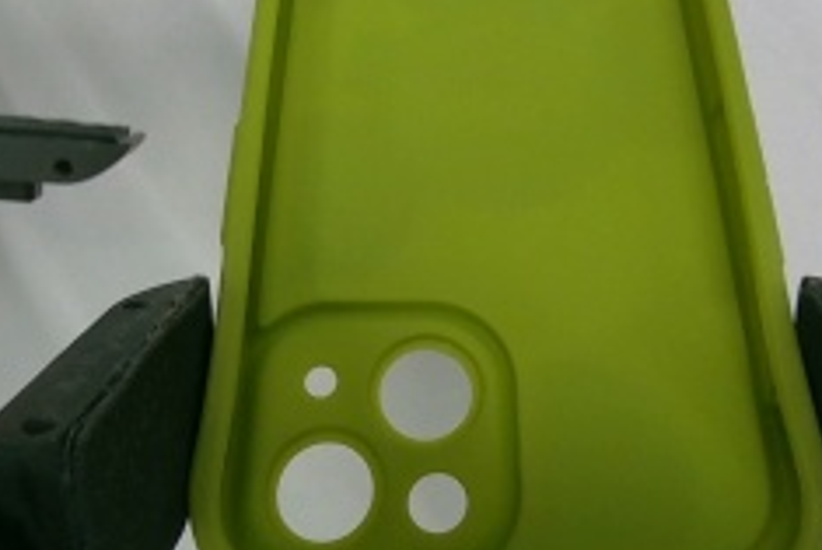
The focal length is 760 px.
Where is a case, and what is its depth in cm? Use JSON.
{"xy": [501, 169], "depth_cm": 10.0}
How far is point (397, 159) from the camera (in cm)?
10.1
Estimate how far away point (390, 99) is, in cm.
10.6
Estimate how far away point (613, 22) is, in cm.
11.7
